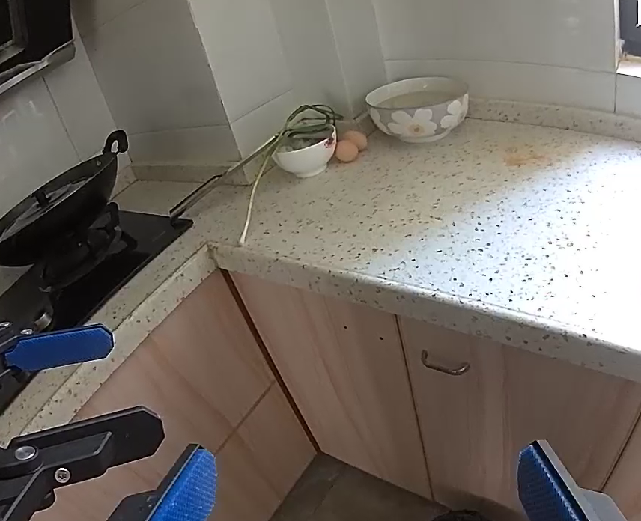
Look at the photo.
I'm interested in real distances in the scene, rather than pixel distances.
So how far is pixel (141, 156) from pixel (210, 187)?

Close to 0.425 m.

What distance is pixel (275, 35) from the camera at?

Depth: 0.872 m.

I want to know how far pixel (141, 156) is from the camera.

Approximately 1.124 m.

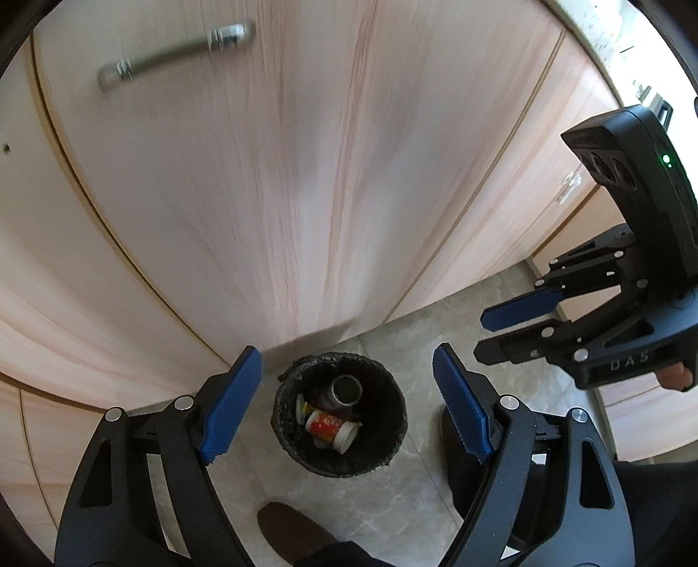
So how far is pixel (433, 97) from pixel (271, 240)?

Close to 0.161 m.

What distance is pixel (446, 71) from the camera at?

Depth: 0.122 m.

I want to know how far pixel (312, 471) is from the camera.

Approximately 0.314 m.

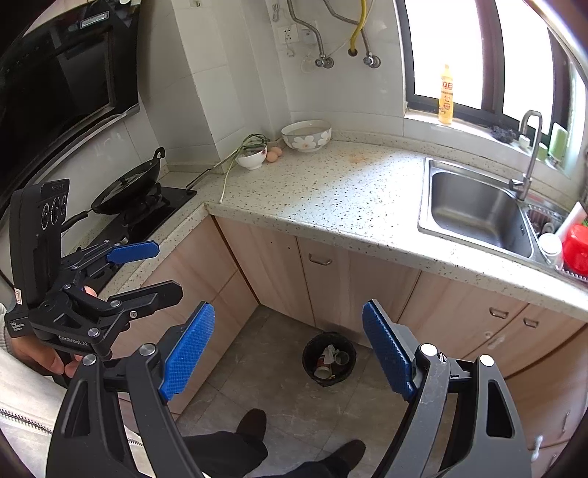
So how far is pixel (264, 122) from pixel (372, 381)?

Close to 1.221 m.

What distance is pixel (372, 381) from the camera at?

Depth: 0.861 m.

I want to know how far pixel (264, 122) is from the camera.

Approximately 0.822 m.

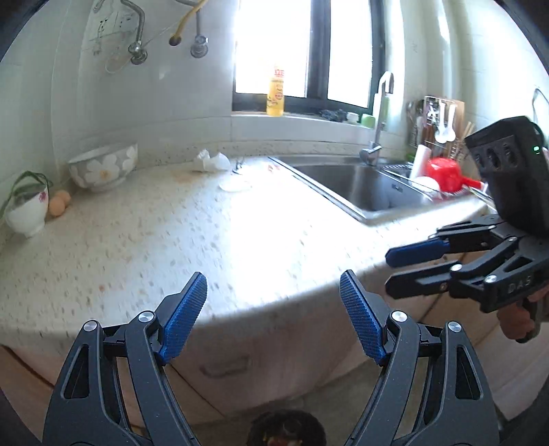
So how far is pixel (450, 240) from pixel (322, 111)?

Close to 0.768 m.

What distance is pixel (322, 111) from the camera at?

Depth: 0.741 m.

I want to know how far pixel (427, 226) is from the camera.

Approximately 0.289 m.

